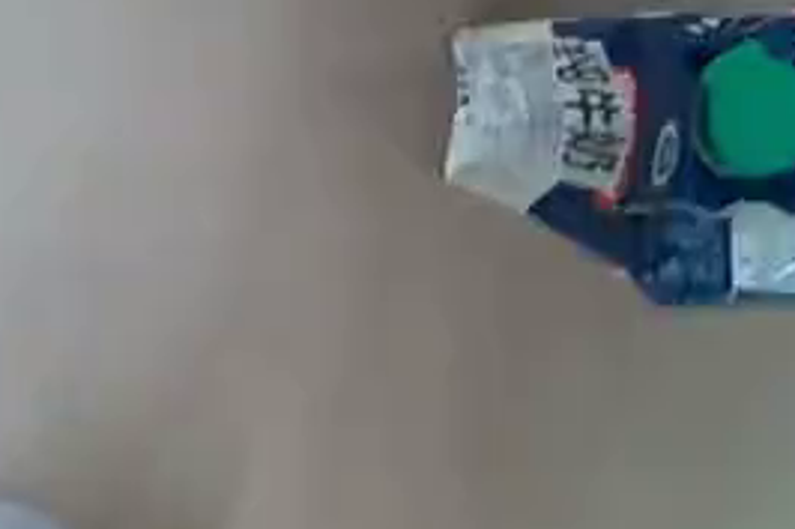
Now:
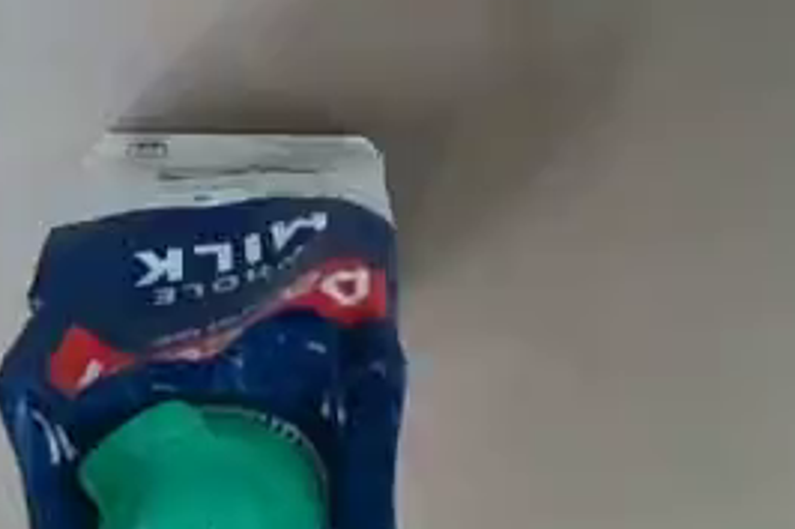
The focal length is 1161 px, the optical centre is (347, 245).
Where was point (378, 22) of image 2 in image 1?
out of view
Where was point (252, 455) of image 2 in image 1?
[788, 72]
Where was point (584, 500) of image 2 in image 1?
[743, 330]
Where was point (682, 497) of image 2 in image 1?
out of view
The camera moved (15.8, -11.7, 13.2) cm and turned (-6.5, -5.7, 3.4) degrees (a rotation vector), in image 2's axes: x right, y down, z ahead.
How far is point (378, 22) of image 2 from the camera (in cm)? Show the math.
Match in image 1: out of view, so can't triangulate
Depth ~ 32.6 cm
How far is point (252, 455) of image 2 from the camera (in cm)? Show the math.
Match in image 1: (788, 72)
Lens distortion: small
Without the rotation = (788, 72) rotated by (6.5, 5.7, -3.4) degrees = (923, -108)
Disparity in x = 923 - 252 = 671 px
Pixels from centre = 923 - 347 = 576 px
Depth = (focal length * move right - pixels from centre * move ahead) / disparity = (1161 * 15.8 - 576 * 13.2) / 671 = (18343.8 - 7603.2) / 671 = 10740.6 / 671 = 16.0 cm
